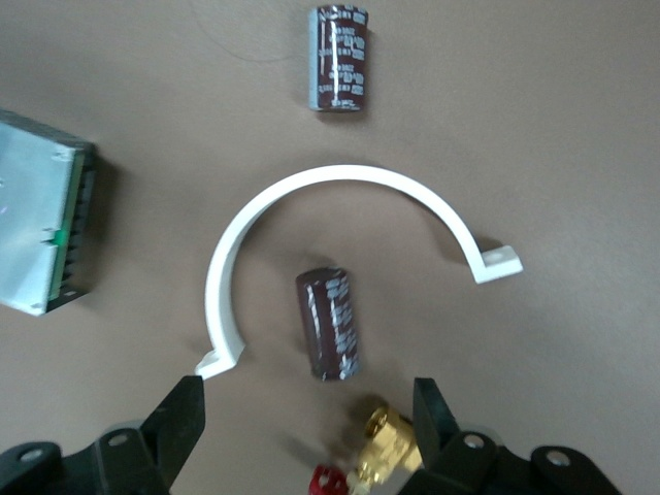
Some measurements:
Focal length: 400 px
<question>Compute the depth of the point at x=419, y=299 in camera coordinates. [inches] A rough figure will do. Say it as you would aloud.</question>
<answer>Ten inches.</answer>
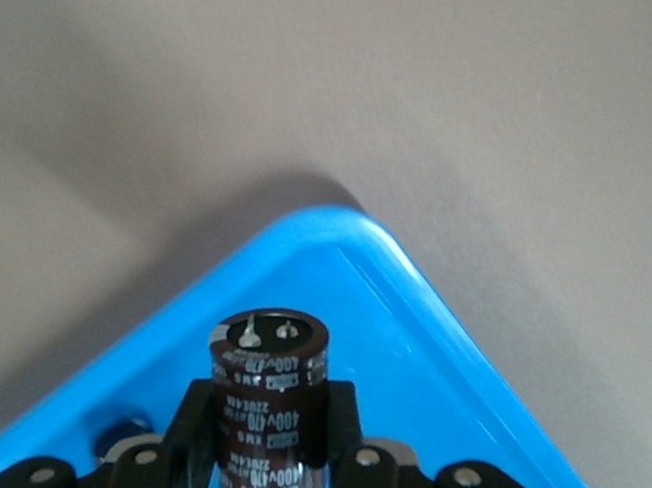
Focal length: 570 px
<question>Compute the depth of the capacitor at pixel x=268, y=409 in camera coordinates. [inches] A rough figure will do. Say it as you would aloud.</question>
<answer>Five inches.</answer>
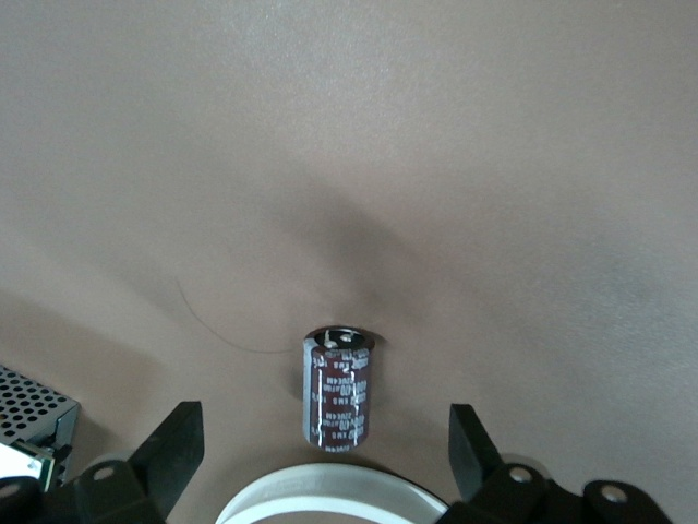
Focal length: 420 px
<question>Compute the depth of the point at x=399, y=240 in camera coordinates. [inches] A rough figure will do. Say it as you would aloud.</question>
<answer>Seven inches.</answer>
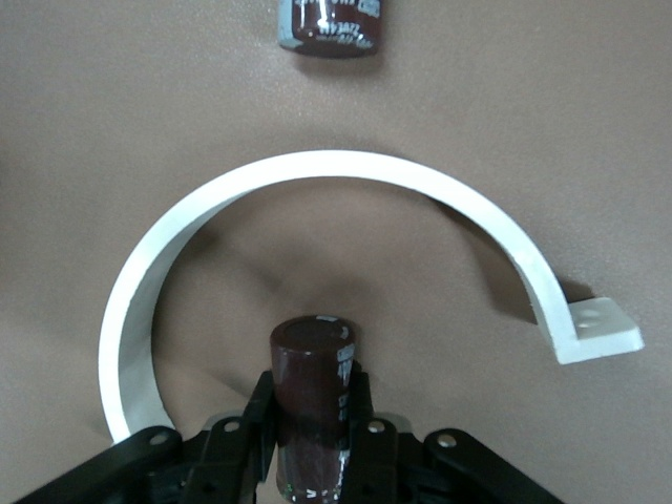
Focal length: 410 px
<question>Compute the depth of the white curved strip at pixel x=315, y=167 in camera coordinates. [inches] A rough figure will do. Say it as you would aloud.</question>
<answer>Five inches.</answer>
